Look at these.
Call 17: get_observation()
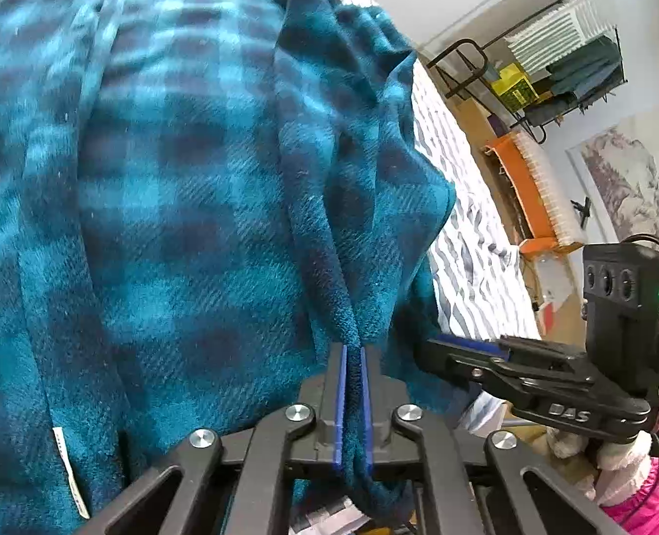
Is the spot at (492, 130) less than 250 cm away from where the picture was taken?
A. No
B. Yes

B. Yes

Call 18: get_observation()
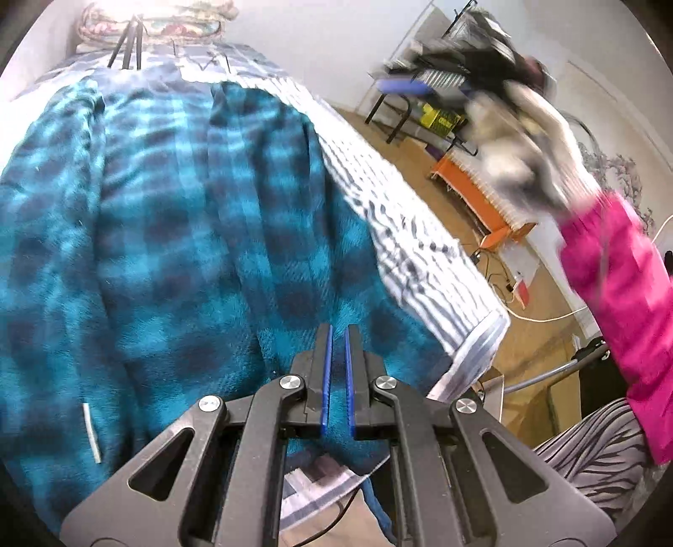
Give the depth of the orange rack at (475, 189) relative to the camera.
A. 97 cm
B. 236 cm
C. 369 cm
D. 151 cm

D. 151 cm

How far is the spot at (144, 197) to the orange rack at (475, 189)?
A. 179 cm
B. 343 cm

A. 179 cm

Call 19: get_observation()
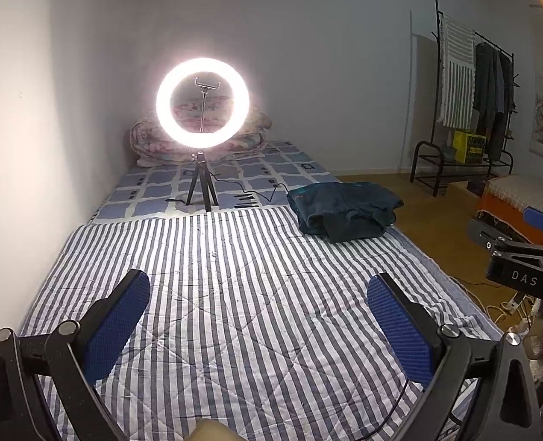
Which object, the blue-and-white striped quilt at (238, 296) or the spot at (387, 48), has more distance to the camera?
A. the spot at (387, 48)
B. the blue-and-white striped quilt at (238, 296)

A. the spot at (387, 48)

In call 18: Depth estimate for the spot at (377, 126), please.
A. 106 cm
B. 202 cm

B. 202 cm

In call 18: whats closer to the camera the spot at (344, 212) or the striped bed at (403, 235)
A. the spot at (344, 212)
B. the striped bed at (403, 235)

A. the spot at (344, 212)

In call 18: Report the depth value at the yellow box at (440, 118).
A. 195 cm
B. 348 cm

A. 195 cm

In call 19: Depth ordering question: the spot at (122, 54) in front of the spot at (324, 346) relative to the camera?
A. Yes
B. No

B. No

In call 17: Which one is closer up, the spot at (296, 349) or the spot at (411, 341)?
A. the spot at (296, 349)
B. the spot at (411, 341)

A. the spot at (296, 349)

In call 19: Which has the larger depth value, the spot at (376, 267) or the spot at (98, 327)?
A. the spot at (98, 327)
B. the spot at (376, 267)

B. the spot at (376, 267)

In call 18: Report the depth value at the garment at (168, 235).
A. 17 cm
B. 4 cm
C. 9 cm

A. 17 cm

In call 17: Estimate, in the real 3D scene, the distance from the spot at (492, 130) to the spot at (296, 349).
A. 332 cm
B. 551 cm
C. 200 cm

C. 200 cm

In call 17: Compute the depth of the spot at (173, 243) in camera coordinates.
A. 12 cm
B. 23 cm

A. 12 cm

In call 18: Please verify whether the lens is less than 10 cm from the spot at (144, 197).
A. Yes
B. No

B. No

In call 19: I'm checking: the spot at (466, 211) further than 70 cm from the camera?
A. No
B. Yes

B. Yes

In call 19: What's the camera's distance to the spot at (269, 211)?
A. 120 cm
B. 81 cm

B. 81 cm

